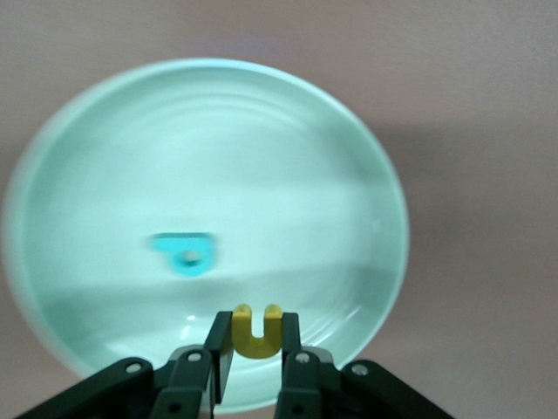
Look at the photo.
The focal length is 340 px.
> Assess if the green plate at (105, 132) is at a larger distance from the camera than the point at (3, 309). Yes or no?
no
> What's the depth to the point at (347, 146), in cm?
17.2 centimetres
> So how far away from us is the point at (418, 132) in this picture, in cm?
19.1 centimetres
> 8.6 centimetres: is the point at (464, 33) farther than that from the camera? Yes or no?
yes
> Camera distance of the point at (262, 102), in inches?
6.5 inches
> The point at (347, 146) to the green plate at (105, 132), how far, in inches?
4.6 inches
